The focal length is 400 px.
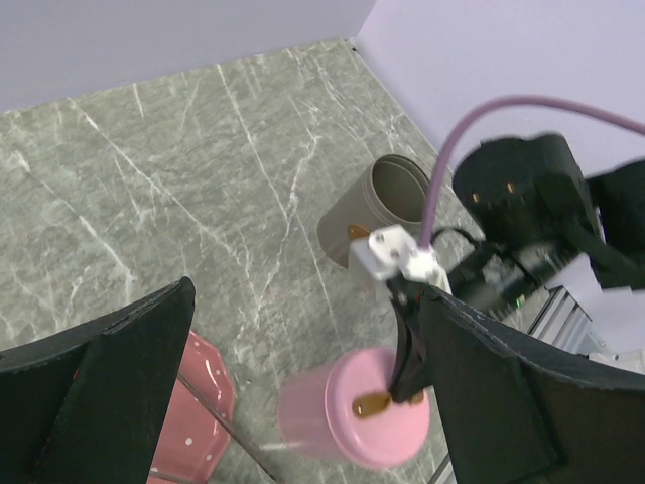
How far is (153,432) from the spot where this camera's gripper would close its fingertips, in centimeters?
6.7

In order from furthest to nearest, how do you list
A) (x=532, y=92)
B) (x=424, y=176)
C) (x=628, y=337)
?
(x=628, y=337)
(x=532, y=92)
(x=424, y=176)

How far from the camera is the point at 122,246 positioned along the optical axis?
0.479m

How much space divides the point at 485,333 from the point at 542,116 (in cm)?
75.5

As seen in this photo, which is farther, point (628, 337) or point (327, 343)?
point (628, 337)

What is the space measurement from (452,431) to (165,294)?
9.6 centimetres

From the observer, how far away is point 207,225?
53.8 centimetres

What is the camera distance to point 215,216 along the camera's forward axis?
0.549 meters

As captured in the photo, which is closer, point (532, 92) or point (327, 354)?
point (327, 354)

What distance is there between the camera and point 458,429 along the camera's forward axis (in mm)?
107

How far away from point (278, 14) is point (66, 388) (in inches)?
28.76

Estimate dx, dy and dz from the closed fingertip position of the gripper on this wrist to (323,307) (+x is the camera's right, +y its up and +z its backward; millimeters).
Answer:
(8, -71, -413)

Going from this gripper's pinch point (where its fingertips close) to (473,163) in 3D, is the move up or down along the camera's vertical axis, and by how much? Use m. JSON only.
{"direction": "up", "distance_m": 0.073}

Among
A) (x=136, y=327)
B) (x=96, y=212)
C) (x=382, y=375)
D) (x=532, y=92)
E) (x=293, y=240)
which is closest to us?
(x=136, y=327)

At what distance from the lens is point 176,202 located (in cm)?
53.3

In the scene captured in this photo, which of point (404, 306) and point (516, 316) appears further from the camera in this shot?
point (516, 316)

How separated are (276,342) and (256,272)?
98 millimetres

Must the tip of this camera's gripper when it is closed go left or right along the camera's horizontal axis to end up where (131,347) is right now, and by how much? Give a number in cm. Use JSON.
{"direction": "left", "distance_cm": 4.4}

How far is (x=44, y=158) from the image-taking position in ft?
1.581

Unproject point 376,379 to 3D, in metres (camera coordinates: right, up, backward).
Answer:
(0.052, -0.127, -0.372)

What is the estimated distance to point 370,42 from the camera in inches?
34.51

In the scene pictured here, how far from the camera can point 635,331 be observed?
0.769 m

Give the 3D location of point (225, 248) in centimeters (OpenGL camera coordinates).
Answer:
(-13.0, -0.5, -53.6)

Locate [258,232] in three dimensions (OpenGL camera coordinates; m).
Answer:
(-0.090, 0.017, -0.568)

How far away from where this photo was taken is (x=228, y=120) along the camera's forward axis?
628mm

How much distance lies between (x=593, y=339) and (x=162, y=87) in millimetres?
930

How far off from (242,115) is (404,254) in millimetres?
481
